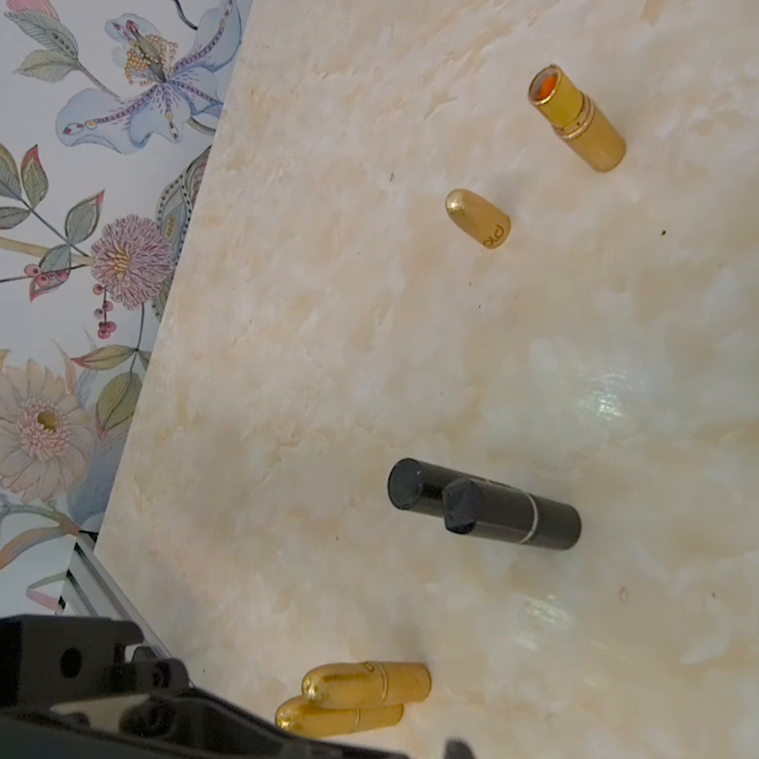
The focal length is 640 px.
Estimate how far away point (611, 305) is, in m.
0.292
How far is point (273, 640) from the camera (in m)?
0.424
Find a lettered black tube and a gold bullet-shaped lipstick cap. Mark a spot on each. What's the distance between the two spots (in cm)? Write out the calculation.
Lettered black tube: at (501, 511), depth ~ 24.4 cm
Gold bullet-shaped lipstick cap: at (475, 214), depth ~ 33.0 cm
Difference in the image plane ~ 13.2 cm
Depth difference = 33.0 - 24.4 = 8.6 cm
Straight-line distance = sqrt(difference in the image plane**2 + depth difference**2) = sqrt(13.2**2 + 8.6**2) = 15.8 cm
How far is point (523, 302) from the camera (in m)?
0.329
